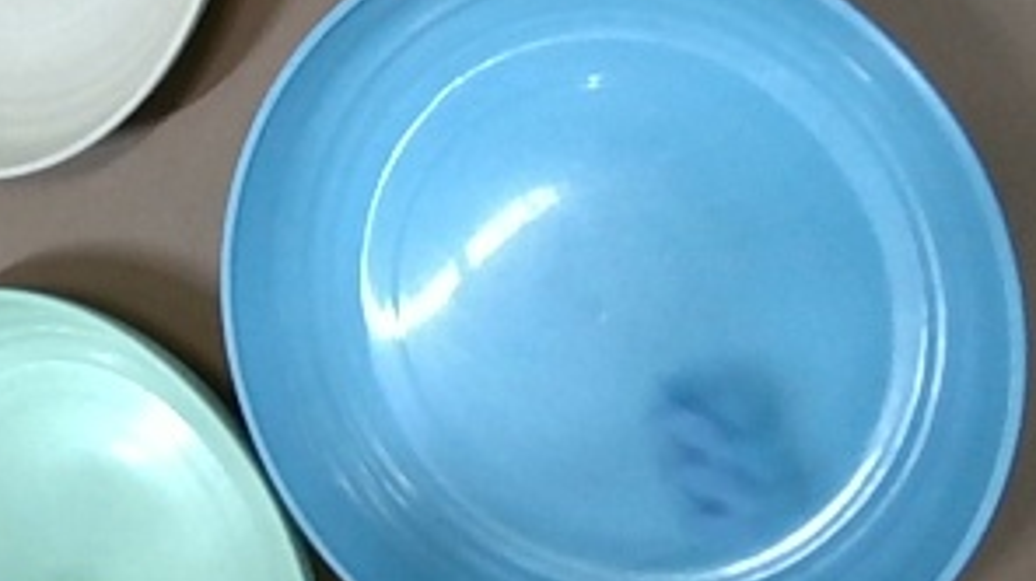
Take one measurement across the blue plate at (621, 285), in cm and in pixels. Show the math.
True size ≈ 19.0 cm
Edges: (225, 315), (1020, 315)
Apparent size = 1020 - 225 = 795 px
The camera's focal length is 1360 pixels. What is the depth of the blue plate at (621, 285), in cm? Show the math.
Distance from the camera = focal length × true size / apparent size = 1360 × 19.0 / 795 = 32.5 cm
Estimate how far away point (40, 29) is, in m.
0.391
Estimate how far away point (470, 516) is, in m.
0.358
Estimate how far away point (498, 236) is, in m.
0.342
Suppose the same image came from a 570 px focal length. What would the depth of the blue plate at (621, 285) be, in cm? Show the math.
Distance from the camera = focal length × true size / apparent size = 570 × 19.0 / 795 = 13.6 cm
